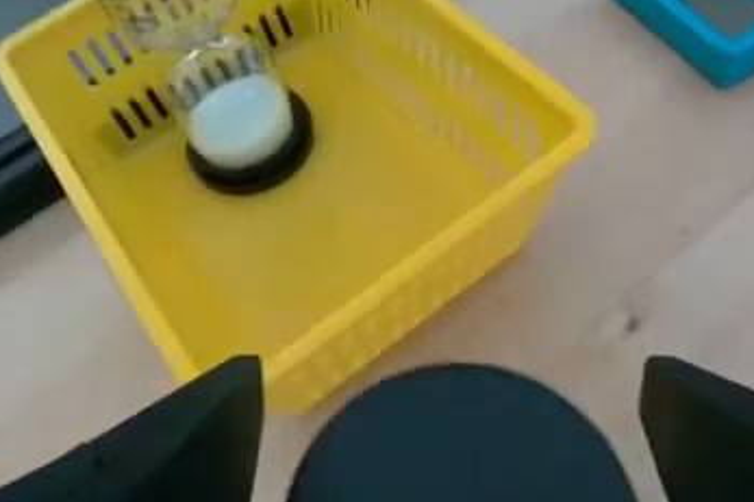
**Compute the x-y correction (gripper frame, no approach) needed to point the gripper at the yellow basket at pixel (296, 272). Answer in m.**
0.038 metres left; 0.023 metres down.

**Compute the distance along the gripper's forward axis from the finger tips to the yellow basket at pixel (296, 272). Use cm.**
Approx. 10.4 centimetres.

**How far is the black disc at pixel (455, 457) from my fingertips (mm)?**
Approx. 25 millimetres.

